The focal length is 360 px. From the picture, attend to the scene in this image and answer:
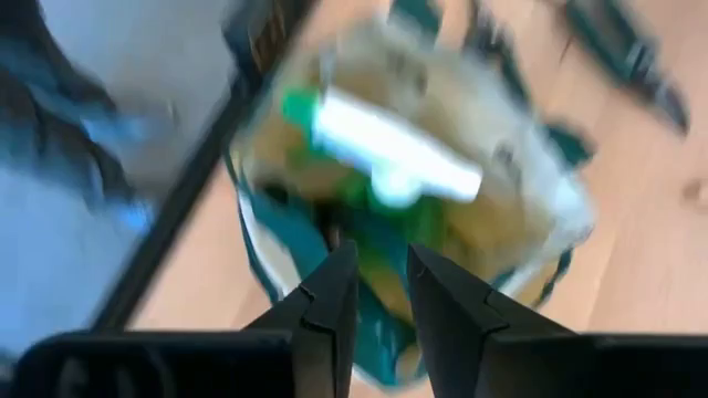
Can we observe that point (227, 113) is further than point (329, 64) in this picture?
Yes

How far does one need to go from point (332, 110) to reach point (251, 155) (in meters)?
0.05

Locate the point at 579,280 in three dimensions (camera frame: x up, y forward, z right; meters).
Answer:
(-0.070, 0.297, 0.189)

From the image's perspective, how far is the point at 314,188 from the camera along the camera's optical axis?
0.19 meters

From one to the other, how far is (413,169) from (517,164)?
0.07 m

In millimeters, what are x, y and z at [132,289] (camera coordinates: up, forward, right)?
(-73, 279, -173)

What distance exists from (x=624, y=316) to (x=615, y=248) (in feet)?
0.18

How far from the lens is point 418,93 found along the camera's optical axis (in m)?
0.19

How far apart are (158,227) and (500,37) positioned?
13.54 inches

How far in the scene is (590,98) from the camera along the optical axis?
1.079 feet

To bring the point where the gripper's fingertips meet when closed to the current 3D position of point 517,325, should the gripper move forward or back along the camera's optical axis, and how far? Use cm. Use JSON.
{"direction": "back", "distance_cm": 4.8}

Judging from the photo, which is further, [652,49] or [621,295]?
[652,49]

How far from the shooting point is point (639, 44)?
1.091 ft

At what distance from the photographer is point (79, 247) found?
90.7cm

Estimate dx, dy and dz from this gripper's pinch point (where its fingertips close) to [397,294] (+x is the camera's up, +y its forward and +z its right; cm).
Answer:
(-3.1, 7.2, 1.2)

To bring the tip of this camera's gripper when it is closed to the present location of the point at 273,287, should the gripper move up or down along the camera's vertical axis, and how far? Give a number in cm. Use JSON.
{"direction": "down", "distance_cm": 3.2}

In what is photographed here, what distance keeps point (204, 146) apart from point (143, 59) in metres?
0.90

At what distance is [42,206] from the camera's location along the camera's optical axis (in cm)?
91.9

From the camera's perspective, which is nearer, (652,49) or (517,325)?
(517,325)

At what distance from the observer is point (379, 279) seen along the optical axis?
0.613ft

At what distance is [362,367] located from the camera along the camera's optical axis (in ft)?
0.56

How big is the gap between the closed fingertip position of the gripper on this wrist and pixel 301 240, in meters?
0.09

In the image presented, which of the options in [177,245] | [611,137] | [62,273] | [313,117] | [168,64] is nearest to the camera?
[313,117]

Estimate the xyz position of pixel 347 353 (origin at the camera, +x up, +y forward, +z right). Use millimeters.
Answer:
(-35, 80, -1)

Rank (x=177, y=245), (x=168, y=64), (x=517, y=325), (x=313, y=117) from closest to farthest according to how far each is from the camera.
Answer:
1. (x=517, y=325)
2. (x=313, y=117)
3. (x=177, y=245)
4. (x=168, y=64)

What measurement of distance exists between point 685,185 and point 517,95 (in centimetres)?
16.9

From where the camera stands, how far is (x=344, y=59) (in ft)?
0.58
